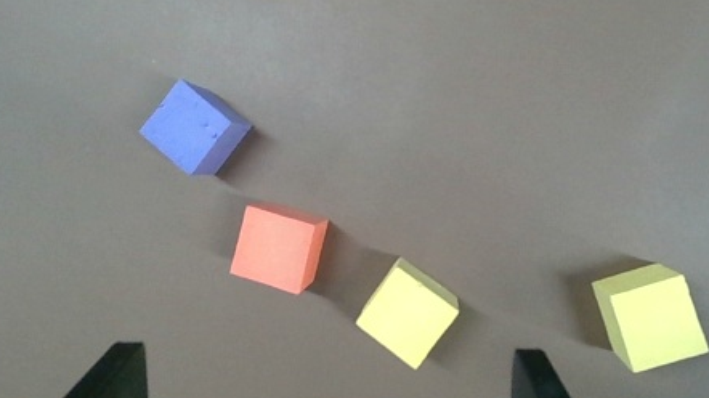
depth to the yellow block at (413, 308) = 50.4 cm
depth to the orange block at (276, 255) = 51.8 cm
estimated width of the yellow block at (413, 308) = 6.3 cm
